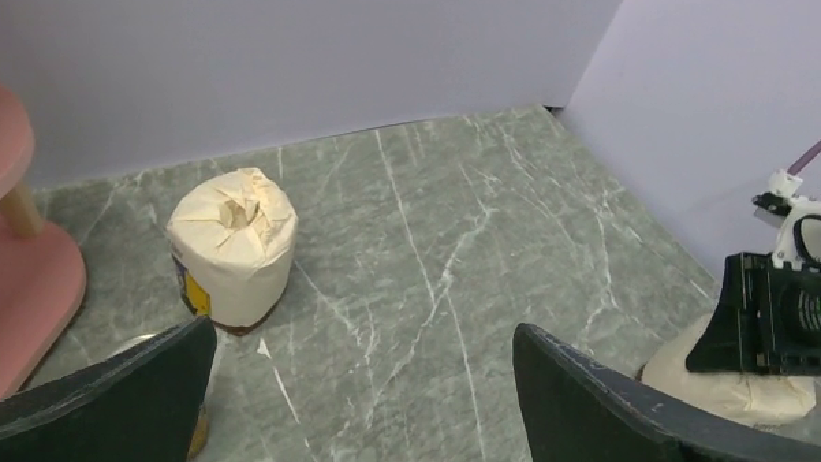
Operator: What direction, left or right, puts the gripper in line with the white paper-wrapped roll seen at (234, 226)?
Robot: To line up with the white paper-wrapped roll seen at (234, 226), the gripper must shift left.
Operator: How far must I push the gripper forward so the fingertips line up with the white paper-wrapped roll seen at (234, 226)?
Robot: The along-axis distance from the fingertips to the white paper-wrapped roll seen at (234, 226) works out to 10.0 inches.
